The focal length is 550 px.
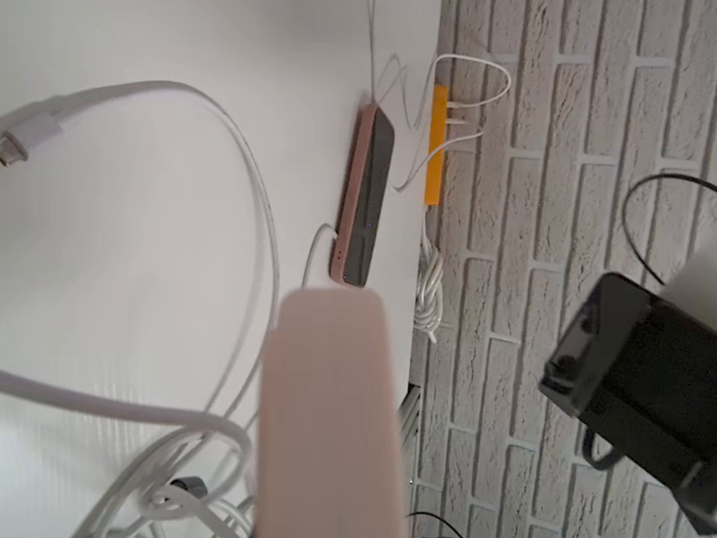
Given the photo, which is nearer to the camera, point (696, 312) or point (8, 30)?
point (8, 30)

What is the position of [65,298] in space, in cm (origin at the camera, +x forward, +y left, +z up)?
(21.1, 11.5, -1.0)

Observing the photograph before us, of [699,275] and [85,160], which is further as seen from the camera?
[699,275]

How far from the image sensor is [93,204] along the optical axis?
0.216 m

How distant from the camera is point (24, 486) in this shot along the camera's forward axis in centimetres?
21.1

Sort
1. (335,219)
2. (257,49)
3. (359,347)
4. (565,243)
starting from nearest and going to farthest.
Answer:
(359,347)
(257,49)
(335,219)
(565,243)

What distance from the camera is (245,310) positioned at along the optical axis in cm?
34.4

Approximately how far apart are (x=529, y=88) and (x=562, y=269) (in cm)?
23.4

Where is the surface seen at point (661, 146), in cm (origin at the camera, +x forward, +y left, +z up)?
(69.2, -37.0, 14.5)

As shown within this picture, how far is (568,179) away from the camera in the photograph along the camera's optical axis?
0.741 m

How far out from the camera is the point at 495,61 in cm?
72.7

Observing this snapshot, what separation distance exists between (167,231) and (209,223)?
0.110ft

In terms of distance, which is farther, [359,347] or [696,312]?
[696,312]

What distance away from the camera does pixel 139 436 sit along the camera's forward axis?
0.270 meters

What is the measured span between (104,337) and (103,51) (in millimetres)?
112

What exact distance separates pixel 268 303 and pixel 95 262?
15.6 centimetres

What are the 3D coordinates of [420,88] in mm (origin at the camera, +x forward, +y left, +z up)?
(641, -71, 202)

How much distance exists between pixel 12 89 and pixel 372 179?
331 mm

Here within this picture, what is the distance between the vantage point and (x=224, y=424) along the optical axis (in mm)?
342

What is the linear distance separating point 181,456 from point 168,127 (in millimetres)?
164

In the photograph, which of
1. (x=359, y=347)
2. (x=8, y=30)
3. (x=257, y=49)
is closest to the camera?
(x=359, y=347)

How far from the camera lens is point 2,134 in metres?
0.174

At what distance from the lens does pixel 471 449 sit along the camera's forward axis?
910 millimetres
